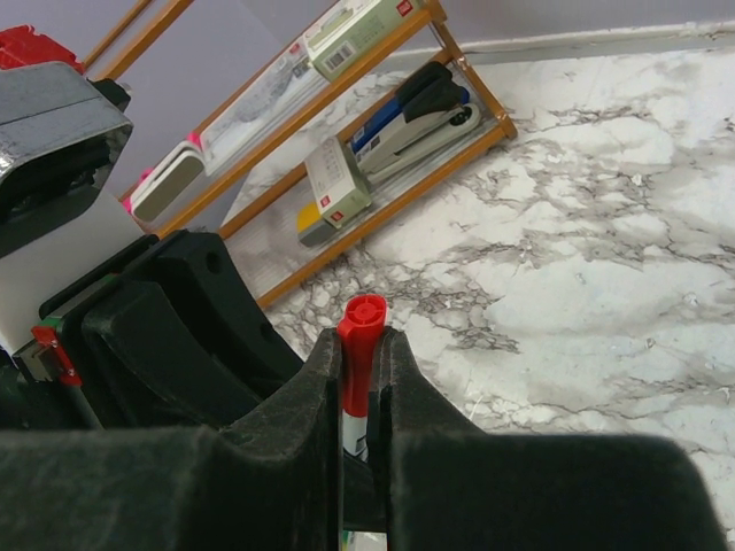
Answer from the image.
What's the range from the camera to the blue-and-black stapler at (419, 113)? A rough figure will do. around 543 mm
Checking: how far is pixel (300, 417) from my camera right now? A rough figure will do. around 83 mm
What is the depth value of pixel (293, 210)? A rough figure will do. around 696 mm
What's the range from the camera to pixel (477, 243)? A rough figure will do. around 503 mm
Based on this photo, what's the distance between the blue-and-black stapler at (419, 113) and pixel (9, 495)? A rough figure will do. around 552 mm
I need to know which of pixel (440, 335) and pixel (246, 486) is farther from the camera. pixel (440, 335)
